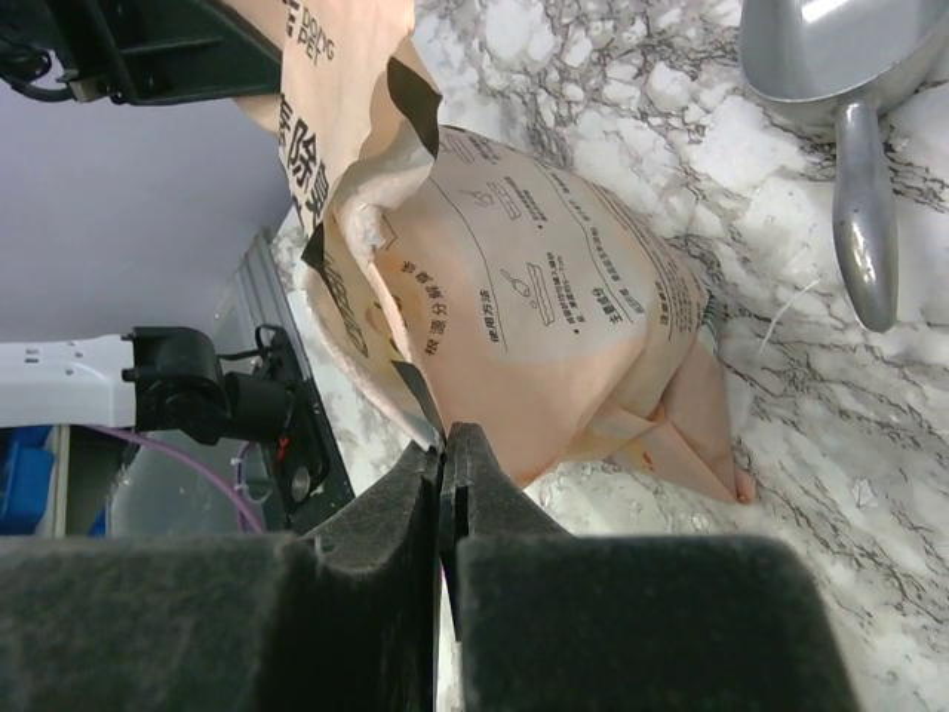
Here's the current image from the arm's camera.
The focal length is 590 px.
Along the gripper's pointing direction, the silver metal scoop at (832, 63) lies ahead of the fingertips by 20 cm.
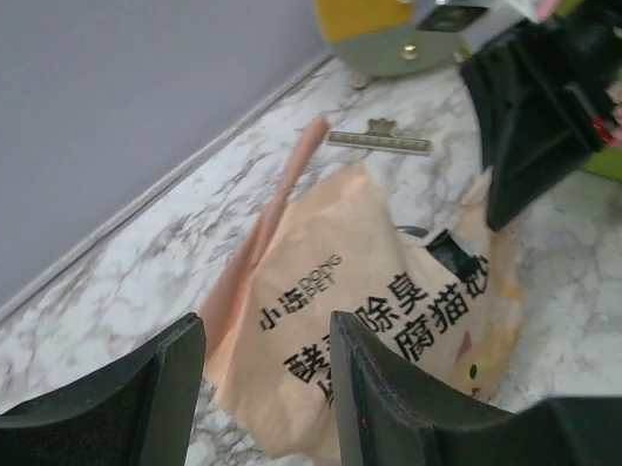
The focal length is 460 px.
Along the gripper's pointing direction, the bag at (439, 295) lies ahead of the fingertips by 9 cm.
